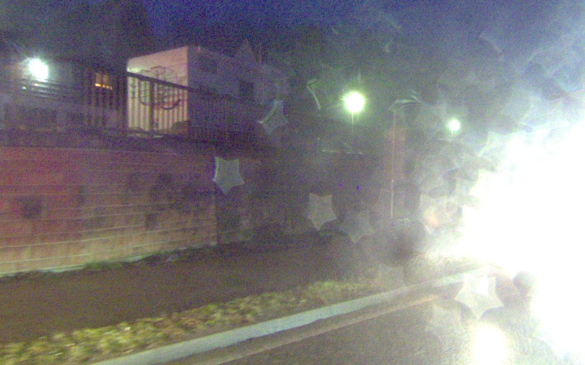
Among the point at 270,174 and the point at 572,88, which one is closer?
the point at 270,174

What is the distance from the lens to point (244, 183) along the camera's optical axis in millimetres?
9980

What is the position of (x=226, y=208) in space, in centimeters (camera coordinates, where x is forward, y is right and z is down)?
(933, -130, 50)

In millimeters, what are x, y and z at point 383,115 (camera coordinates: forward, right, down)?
(59095, 11076, -7969)

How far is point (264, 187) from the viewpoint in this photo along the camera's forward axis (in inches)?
419

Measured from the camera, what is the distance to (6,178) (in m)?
5.72

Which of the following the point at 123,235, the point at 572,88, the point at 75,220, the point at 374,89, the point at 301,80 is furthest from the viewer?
the point at 374,89

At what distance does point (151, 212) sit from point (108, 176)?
979 millimetres

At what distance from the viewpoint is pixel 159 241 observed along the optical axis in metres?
7.66

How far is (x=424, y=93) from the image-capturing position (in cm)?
3483

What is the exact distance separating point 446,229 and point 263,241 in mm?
4969

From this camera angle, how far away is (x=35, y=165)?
19.5ft

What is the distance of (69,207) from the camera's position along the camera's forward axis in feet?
20.3

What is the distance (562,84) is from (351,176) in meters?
18.7

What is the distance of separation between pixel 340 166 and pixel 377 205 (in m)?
3.34

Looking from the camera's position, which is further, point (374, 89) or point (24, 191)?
point (374, 89)

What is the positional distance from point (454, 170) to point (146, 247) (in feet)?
84.1

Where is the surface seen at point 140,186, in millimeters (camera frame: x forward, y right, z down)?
(7274, -2359, 61)

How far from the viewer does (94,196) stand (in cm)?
651

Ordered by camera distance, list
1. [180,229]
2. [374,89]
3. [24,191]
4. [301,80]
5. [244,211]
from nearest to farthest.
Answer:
[24,191]
[180,229]
[244,211]
[301,80]
[374,89]

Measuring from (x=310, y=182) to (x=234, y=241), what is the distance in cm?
375

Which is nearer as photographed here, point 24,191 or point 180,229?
point 24,191

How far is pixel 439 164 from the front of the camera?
2695cm
